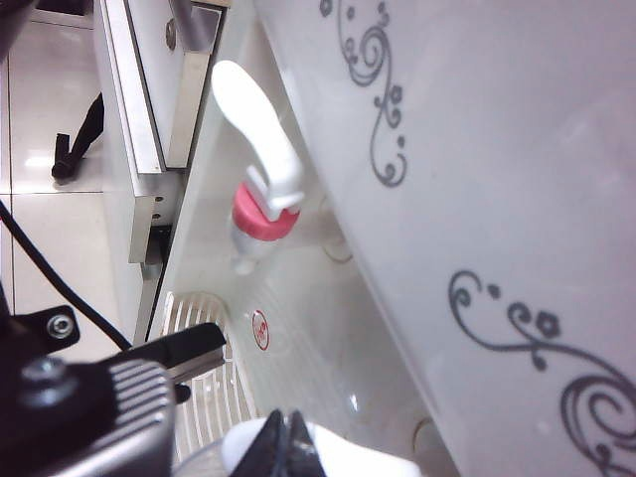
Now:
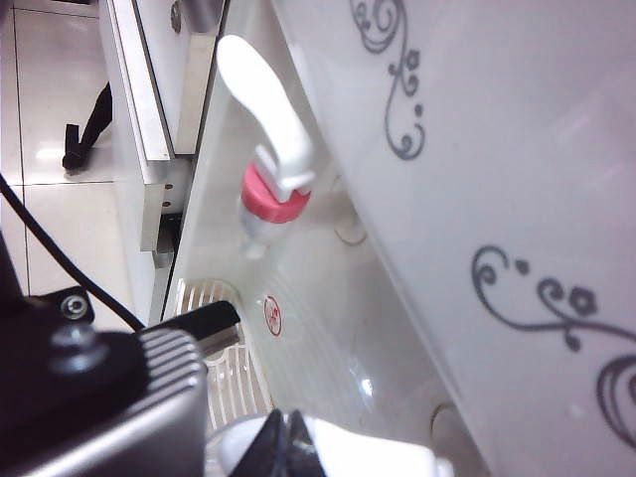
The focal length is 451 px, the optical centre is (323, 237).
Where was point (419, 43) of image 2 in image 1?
[402, 77]
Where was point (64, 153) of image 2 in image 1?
[53, 162]
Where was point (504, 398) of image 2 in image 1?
[477, 414]
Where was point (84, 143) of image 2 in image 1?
[75, 153]
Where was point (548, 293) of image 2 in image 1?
[517, 316]
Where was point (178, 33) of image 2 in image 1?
[172, 50]
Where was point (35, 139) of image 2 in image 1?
[24, 147]
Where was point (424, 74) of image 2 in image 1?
[407, 107]
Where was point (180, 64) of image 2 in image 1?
[173, 79]
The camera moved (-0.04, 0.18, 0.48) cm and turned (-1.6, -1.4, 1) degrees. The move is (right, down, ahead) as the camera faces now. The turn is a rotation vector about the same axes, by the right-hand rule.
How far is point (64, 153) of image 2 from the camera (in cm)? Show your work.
Match in image 1: (53, 162)
Lens distortion: small
With the camera's turn undone = (53, 162) rotated by (1.6, 1.4, -1) degrees = (65, 155)
Disparity in y = 155 - 153 = 2 px, too small to triangulate
Depth by eye ≈ 63.3 cm
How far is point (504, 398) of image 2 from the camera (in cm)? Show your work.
Match in image 1: (477, 414)
Lens distortion: small
With the camera's turn undone = (477, 414) rotated by (1.6, 1.4, -1) degrees = (491, 398)
Disparity in x = 491 - 504 = -13 px
Pixels from centre = 491 - 323 = 168 px
Depth = (focal length * move right - pixels from centre * move ahead) / disparity = (451 * (-0.04) - 168 * 0.48) / (-13) = (-18.04 - 80.64) / (-13) = -98.68 / (-13) = 7.6 cm
